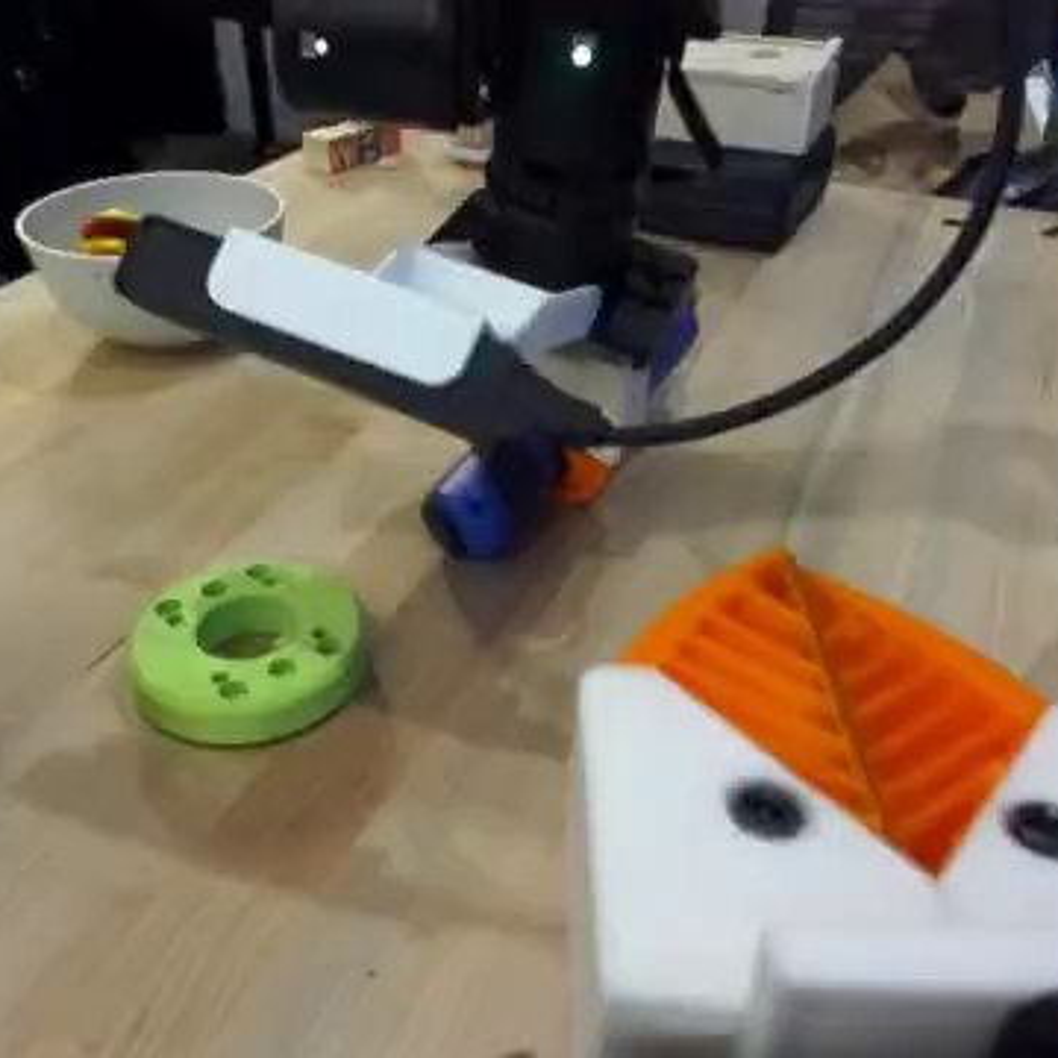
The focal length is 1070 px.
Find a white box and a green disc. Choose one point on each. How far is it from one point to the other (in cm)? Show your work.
White box: at (762, 77), depth ≈ 75.7 cm
Green disc: at (248, 659), depth ≈ 41.4 cm
Offset across the image ≈ 46.3 cm
Depth offset = 75.7 − 41.4 = 34.3 cm
Total distance = √(offset across the image² + depth offset²) = √(46.3² + 34.3²) = 57.6 cm
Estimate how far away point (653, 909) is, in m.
0.101
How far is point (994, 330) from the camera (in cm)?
68.3
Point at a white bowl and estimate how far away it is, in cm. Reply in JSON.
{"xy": [207, 201], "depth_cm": 68.8}
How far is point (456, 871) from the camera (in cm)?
34.2
